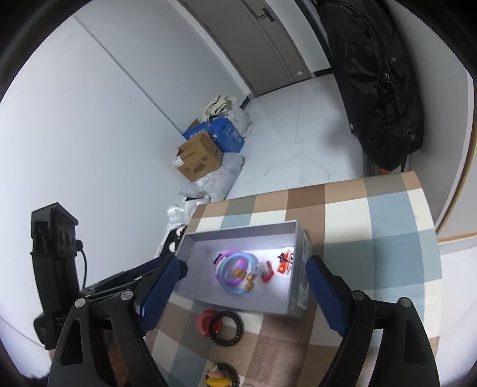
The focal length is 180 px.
Do you know how wide the box at (x=199, y=156) is?
0.293 metres
Taking depth into account, what's the distance between the box at (x=199, y=156) and the red disc at (x=202, y=320)?
1.025 metres
How far is the box at (x=199, y=156) from me, looking through this camera?
1.105 metres
Give me the range from the camera to the red disc at (x=202, y=320).
0.228 metres
